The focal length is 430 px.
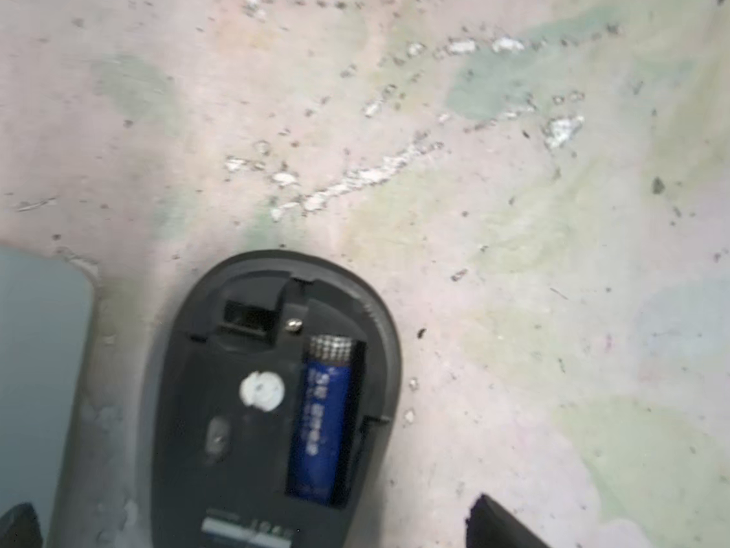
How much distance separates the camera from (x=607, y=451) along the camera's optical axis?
0.460 feet

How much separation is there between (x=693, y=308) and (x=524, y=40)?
80 millimetres

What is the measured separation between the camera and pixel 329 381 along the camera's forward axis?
0.362 ft

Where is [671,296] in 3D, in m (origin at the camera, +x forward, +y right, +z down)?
(0.140, 0.078, 0.005)

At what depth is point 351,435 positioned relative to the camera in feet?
0.365

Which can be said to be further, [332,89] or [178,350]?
[332,89]

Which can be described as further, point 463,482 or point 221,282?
point 463,482

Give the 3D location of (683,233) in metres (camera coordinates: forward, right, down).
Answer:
(0.140, 0.080, -0.010)

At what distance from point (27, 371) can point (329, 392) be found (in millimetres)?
100

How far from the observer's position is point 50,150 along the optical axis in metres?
0.120

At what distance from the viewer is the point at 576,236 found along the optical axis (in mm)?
138

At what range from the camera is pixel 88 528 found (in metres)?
0.126

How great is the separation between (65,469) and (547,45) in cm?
18.8

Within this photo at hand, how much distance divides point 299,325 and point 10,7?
0.138 meters

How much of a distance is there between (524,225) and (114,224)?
0.122m

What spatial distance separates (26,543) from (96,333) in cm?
6.2

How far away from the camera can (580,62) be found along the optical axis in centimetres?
13.6

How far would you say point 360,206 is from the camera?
132 millimetres

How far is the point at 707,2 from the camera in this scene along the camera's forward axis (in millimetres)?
139

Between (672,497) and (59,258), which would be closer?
(59,258)

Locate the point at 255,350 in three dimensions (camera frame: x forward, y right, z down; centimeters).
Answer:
(10.4, -2.7, 1.8)
